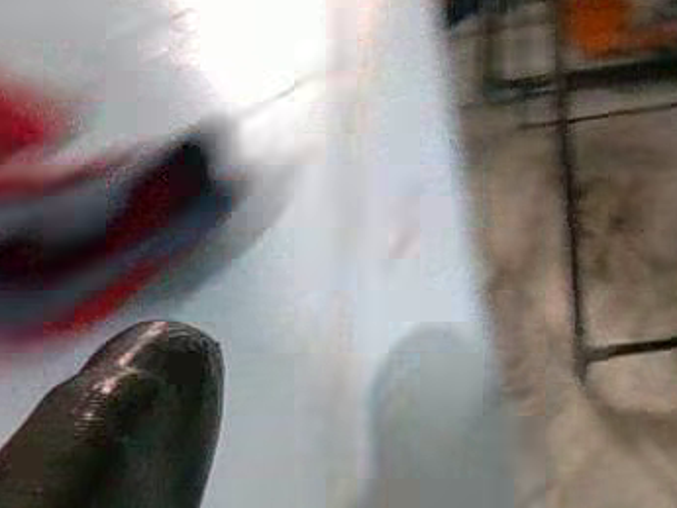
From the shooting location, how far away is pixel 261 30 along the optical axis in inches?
13.55

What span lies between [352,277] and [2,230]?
0.081 meters

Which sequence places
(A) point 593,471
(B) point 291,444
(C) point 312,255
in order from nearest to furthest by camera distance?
1. (B) point 291,444
2. (C) point 312,255
3. (A) point 593,471

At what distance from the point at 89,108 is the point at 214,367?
23.9 centimetres

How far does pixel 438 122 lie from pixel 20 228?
136mm

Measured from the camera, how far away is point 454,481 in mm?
152

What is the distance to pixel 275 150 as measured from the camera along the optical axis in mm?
267

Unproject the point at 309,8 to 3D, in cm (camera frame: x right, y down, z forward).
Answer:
(-1.1, -10.5, 35.5)

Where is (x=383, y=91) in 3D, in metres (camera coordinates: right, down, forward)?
(0.017, -0.057, 0.286)

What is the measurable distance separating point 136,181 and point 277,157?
7.5 centimetres

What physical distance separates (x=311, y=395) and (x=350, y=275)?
4.2 cm

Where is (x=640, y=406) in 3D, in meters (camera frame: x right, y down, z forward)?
(0.399, 0.201, 1.007)

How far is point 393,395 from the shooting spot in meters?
0.174

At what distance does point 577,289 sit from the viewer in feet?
3.338

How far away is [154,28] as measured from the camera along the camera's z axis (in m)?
0.366

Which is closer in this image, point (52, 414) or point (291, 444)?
point (52, 414)

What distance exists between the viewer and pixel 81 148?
0.965 feet

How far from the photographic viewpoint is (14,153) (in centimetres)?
27.7

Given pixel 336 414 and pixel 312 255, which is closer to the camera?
pixel 336 414

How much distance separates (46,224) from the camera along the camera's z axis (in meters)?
0.186

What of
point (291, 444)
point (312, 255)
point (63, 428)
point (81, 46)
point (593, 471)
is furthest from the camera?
point (593, 471)

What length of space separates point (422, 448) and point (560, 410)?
92.9 cm

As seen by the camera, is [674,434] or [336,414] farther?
[674,434]
